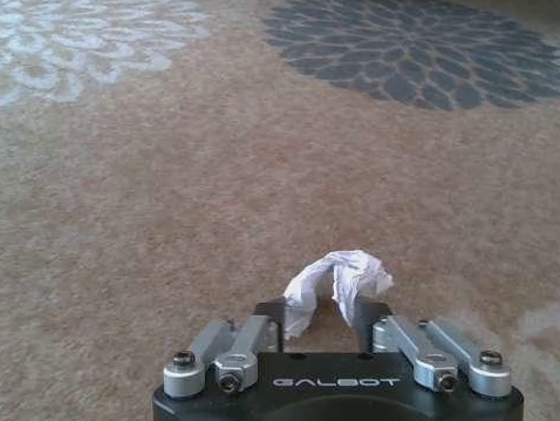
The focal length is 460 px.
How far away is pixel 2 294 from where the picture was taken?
244 mm

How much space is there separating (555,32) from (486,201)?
43.0 cm

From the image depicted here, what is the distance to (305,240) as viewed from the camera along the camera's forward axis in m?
0.283

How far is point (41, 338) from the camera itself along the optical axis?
0.225 meters

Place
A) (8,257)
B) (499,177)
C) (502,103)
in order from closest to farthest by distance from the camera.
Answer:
(8,257), (499,177), (502,103)

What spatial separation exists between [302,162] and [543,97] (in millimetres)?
279

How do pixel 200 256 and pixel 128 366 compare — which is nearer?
pixel 128 366

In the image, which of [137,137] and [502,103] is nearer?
[137,137]

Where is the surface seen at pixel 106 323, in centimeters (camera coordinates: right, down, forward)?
(-8.7, 5.6, 23.3)

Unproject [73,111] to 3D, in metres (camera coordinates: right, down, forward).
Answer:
(-0.171, -0.082, 0.385)

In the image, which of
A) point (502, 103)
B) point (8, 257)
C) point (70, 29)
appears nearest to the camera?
point (8, 257)

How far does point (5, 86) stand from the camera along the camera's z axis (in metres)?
0.414

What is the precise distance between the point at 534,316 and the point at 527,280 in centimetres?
2.6

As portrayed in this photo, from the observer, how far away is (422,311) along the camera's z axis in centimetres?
24.5

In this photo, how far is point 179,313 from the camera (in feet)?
0.787

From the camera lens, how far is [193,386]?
4.89 inches

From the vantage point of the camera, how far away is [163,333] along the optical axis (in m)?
0.230

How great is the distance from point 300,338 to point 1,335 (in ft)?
0.474

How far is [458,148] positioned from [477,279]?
0.471 ft

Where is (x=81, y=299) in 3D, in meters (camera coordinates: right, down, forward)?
(-0.104, 0.047, 0.244)

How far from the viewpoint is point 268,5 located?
24.33 inches

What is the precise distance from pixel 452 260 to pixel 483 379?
15.9 cm

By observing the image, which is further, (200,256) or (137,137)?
(137,137)
